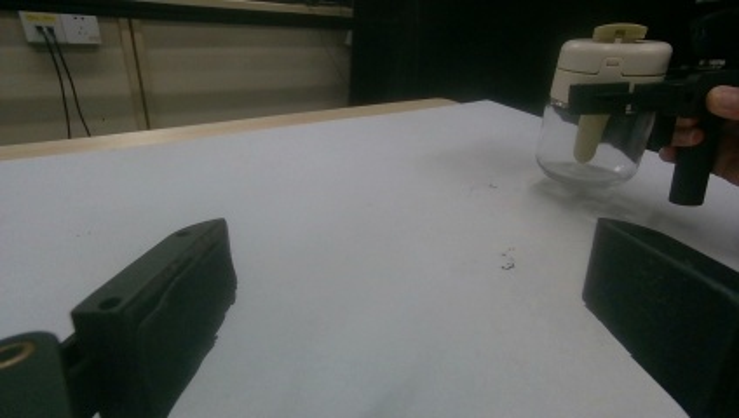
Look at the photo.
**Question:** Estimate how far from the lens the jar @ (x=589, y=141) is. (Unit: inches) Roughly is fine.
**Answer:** 12 in

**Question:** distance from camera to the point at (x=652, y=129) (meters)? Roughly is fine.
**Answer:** 0.30 m

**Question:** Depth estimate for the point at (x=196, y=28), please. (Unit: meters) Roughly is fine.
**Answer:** 1.32 m

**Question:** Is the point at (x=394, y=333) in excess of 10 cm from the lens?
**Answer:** yes

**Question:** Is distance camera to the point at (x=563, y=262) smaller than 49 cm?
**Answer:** yes

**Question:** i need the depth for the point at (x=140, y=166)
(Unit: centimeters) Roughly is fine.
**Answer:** 32 cm

